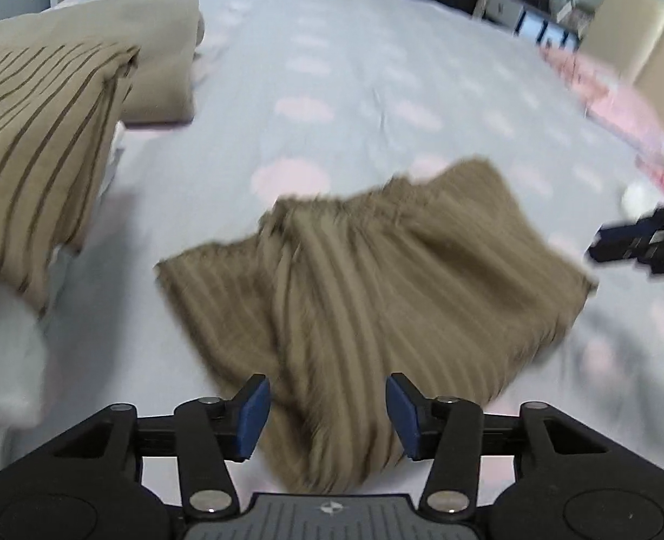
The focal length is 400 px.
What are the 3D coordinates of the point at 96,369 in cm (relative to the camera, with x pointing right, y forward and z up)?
(-15.6, 22.4, -6.4)

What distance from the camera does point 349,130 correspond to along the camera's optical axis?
467mm

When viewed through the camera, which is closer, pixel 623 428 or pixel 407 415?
pixel 407 415

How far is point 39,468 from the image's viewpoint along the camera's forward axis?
5.4 cm

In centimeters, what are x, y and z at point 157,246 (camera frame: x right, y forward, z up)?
(-13.8, 29.3, 1.9)

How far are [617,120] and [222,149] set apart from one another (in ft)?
3.668

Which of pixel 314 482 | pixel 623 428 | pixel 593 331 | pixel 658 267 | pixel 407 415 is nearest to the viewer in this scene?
pixel 407 415

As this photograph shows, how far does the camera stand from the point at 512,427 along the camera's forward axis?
86 millimetres

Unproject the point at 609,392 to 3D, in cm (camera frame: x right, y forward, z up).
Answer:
(27.0, 30.5, -11.8)

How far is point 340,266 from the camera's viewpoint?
0.269 meters

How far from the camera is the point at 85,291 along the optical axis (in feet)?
0.832

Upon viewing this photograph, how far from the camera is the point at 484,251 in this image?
0.299 m

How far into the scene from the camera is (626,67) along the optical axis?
3.699 feet

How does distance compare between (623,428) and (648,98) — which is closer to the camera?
(623,428)

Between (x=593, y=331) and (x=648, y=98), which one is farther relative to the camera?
(x=648, y=98)

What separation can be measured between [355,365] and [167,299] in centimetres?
14.4

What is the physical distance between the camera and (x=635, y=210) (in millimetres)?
543

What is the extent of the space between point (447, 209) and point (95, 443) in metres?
0.313

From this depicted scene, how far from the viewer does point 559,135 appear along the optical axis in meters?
0.691

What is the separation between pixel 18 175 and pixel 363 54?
69.2 cm

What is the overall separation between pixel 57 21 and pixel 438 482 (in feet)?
1.920

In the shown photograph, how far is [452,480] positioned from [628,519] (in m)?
0.034

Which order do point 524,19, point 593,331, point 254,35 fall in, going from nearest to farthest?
point 593,331
point 254,35
point 524,19
